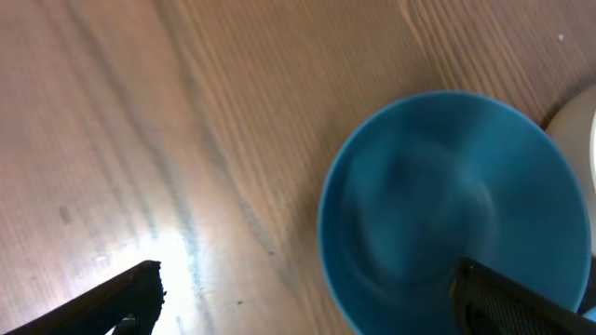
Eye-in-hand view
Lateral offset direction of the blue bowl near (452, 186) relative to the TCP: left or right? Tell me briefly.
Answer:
The answer is right.
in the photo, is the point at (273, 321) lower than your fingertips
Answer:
Yes.
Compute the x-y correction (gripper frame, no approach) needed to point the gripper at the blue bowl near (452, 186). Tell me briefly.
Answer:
Go 12.4 centimeters to the right and 4.9 centimeters down.
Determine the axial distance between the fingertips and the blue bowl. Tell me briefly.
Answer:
Still 14.3 centimeters.
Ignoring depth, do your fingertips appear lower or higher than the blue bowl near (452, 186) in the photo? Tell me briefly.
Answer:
The fingertips are lower in the photo.
